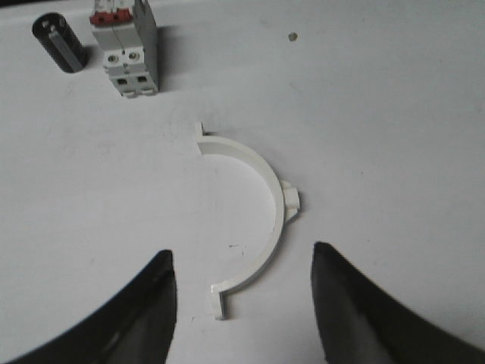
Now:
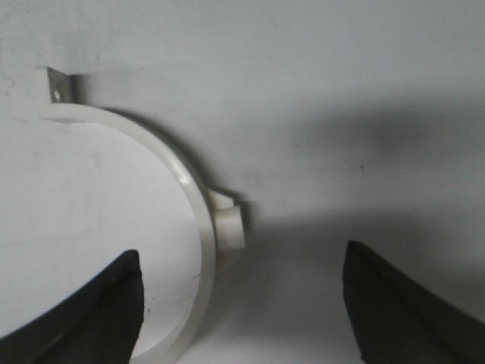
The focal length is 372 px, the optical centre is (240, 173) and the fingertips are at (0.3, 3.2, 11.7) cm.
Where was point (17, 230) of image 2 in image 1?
[169, 207]
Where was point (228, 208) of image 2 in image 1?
[290, 188]
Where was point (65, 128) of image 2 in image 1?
[201, 157]
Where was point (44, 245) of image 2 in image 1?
[184, 215]
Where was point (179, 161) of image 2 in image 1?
[265, 162]
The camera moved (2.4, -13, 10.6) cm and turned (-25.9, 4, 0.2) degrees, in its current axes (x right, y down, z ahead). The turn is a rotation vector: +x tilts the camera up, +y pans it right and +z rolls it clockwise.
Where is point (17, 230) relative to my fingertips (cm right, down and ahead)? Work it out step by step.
Same point in image 1: (169, 207)
Lens distortion: small
Without the rotation = (169, 207) rotated by (25.9, -4, -0.2) degrees = (135, 32)
Parallax in y = 32 - 230 = -198 px
Pixels from centre = 32 - 173 = -141 px
Depth = (focal length · move down - pixels from centre · move ahead) / parallax = (372 · (-13) - (-141) · 10.6) / (-198) = (-4836 - (-1494.6)) / (-198) = -3341.4 / (-198) = 16.9 cm
Right of the camera = (x - centre x) · depth / focal length = (17 - 240) · 16.9 / 372 = -10.1 cm
Down from the camera = (y - centre y) · depth / focal length = (230 - 173) · 16.9 / 372 = 2.6 cm
From the fingertips = (right, down, depth) - fingertips = (-10.1, 2.6, 16.9) - (0.3, 3.2, 11.7) = (-10.4, -0.6, 5.2) cm
Between the fingers? no
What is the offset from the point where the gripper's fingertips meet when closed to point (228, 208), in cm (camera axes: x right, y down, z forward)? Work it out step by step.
Same point in image 1: (290, 188)
Lens distortion: small
Without the rotation = (290, 188) rotated by (25.9, -4, -0.2) degrees = (266, 11)
Parallax in y = 11 - 208 = -197 px
Pixels from centre = 11 - 173 = -162 px
Depth = (focal length · move down - pixels from centre · move ahead) / parallax = (372 · (-13) - (-162) · 10.6) / (-197) = (-4836 - (-1717.2)) / (-197) = -3118.8 / (-197) = 15.8 cm
Right of the camera = (x - centre x) · depth / focal length = (228 - 240) · 15.8 / 372 = -0.5 cm
Down from the camera = (y - centre y) · depth / focal length = (208 - 173) · 15.8 / 372 = 1.5 cm
From the fingertips = (right, down, depth) - fingertips = (-0.5, 1.5, 15.8) - (0.3, 3.2, 11.7) = (-0.8, -1.7, 4.1) cm
Between the fingers? no
